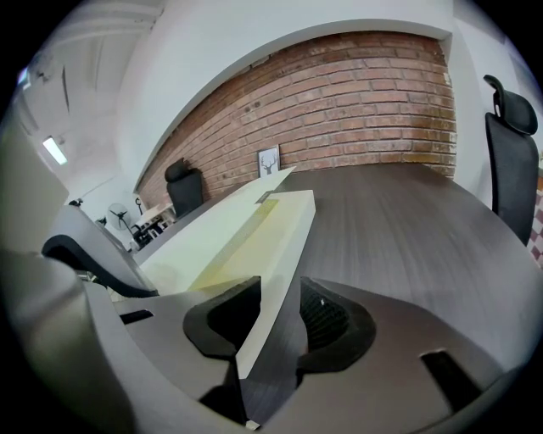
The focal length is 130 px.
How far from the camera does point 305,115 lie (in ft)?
1.74

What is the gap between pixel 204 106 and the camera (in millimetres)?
671

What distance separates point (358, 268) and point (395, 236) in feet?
0.31

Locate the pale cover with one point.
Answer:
(229,225)

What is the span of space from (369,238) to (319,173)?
48.3 centimetres

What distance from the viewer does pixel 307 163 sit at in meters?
0.66

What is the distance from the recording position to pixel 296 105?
51.8cm

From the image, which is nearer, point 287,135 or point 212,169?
point 287,135

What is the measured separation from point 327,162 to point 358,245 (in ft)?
1.86

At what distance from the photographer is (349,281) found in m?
0.13

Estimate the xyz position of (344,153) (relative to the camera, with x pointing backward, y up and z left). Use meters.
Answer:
(-0.560, 0.311, -0.334)

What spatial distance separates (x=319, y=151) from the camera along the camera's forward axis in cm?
60.3

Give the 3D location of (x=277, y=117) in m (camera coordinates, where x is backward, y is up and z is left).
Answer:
(-0.582, 0.526, -0.004)

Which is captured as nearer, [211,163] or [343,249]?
[343,249]

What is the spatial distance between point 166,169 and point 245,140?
96.3 cm

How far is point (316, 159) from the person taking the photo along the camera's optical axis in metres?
0.63

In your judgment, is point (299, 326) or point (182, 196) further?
point (182, 196)

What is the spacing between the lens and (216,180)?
1010mm
